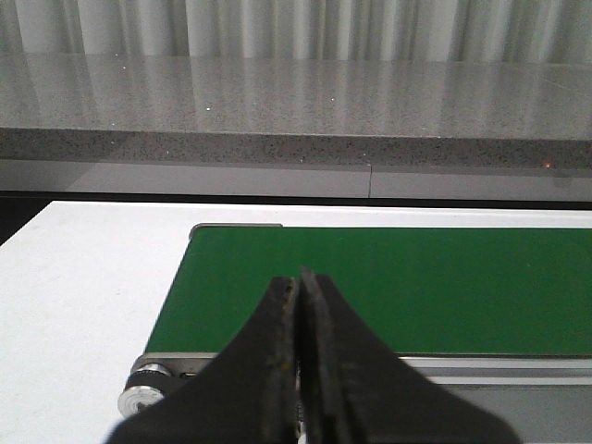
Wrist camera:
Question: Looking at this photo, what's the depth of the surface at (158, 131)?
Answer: 55.3 centimetres

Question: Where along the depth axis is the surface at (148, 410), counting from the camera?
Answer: 6.1 centimetres

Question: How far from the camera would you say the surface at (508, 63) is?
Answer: 107.9 centimetres

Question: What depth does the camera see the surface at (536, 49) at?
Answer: 109.7 centimetres

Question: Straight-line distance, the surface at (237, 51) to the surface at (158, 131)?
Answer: 62.8 centimetres

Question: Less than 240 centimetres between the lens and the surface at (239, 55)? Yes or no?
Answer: yes

